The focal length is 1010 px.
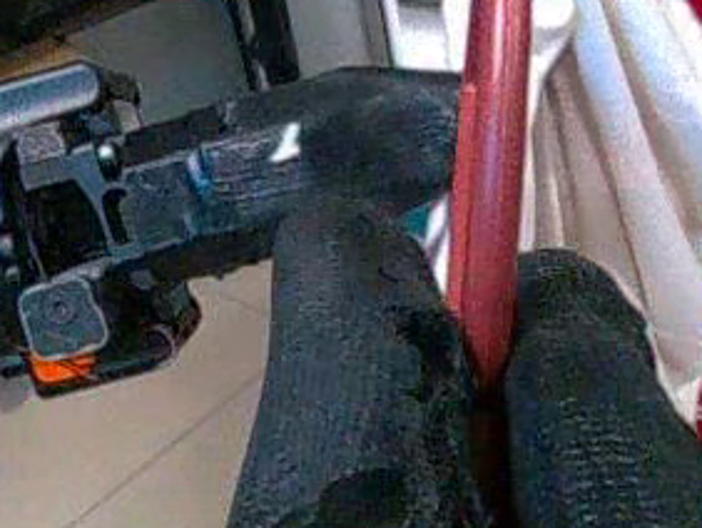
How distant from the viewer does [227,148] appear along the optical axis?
7.19 inches

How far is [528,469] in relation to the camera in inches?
2.61

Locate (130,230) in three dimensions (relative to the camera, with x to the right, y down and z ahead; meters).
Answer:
(-0.041, -0.007, 0.188)

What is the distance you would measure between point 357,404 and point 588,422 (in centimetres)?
1.6

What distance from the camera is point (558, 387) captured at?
7.1 centimetres

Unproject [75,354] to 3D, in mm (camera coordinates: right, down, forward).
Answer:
(-52, 17, 192)

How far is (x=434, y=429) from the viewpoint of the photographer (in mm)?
65

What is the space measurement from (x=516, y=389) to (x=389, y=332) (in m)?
0.011

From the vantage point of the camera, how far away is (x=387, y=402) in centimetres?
6.6

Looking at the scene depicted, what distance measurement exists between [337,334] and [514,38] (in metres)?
0.031

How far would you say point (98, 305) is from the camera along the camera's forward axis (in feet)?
0.613

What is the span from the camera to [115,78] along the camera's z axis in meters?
0.201

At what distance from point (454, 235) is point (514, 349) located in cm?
1.3

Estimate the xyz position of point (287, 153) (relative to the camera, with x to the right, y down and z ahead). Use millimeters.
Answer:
(-12, -20, 182)

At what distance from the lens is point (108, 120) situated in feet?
0.639

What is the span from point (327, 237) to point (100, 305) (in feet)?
0.369

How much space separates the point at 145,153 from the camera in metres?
0.186
